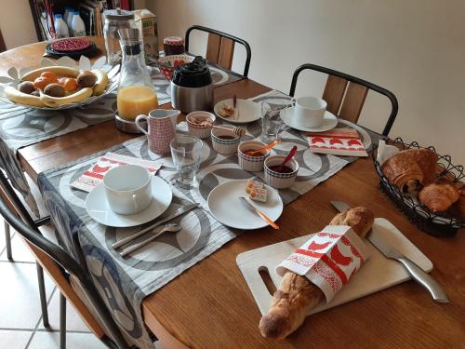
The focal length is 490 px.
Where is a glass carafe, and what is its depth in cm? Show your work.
Location: (134, 80)
Opposite edges: (131, 29), (135, 118)
Size in the image = √((135 − 131)² + (118 − 29)²) = 89 px
Actual size ≈ 26.4 cm
Depth = focal length × actual size ÷ size in the image = 490 × 26.4 ÷ 89 = 145.3 cm
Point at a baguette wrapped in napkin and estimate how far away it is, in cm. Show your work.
Location: (317, 271)
Opposite edges: (263, 336), (368, 209)
Size in the image = √((368 − 263)² + (336 − 209)²) = 165 px
Actual size ≈ 31.6 cm
Depth = focal length × actual size ÷ size in the image = 490 × 31.6 ÷ 165 = 93.8 cm
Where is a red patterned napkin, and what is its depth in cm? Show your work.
Location: (327, 259)
Opposite edges: (282, 275), (365, 245)
Size in the image = √((365 − 282)² + (275 − 245)²) = 88 px
Actual size ≈ 17.3 cm
Depth = focal length × actual size ÷ size in the image = 490 × 17.3 ÷ 88 = 96.3 cm
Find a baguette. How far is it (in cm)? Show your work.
Location: (304, 289)
Opposite edges: (265, 337), (365, 208)
Size in the image = √((365 − 265)² + (337 − 208)²) = 163 px
Actual size ≈ 29.9 cm
Depth = focal length × actual size ÷ size in the image = 490 × 29.9 ÷ 163 = 89.9 cm
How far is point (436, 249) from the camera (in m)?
1.070
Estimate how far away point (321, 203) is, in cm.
119.2
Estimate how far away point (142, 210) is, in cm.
111.6
